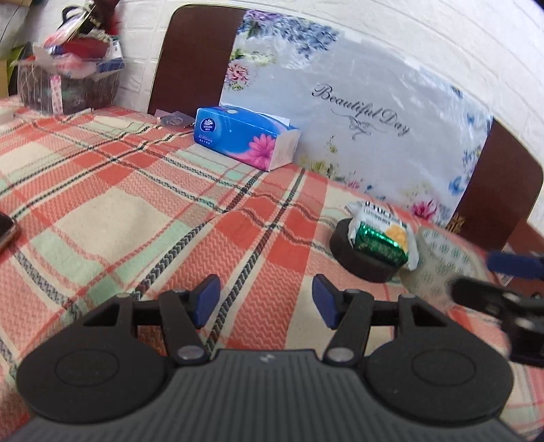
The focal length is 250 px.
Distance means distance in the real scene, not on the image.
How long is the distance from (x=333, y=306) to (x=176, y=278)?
101 millimetres

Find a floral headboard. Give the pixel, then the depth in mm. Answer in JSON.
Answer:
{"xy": [357, 112], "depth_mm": 371}

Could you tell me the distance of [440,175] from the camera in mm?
374

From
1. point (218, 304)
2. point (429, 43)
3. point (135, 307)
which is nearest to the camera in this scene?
point (135, 307)

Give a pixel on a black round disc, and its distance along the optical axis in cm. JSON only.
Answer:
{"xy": [361, 260], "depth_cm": 20.9}

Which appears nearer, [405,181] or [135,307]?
[135,307]

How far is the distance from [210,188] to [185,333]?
20.6 cm

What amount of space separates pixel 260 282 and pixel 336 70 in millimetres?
353

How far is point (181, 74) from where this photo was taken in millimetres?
412

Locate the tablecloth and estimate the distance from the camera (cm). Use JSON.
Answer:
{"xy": [136, 191], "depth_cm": 21.4}

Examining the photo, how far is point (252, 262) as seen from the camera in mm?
188

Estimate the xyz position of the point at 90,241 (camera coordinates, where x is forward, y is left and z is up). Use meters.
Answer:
(0.146, 0.129, -0.015)

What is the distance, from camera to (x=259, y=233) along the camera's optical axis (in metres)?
0.22

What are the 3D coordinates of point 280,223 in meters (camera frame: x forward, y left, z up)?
(0.242, -0.008, -0.002)

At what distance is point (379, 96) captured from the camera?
0.35m

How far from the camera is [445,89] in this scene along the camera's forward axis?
12.25 inches

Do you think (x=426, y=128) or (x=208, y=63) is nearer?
(x=426, y=128)

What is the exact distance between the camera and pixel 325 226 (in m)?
0.26

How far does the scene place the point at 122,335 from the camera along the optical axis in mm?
60

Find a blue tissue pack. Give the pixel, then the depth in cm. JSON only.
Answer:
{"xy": [245, 136], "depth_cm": 32.9}

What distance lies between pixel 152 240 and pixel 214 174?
5.39 inches
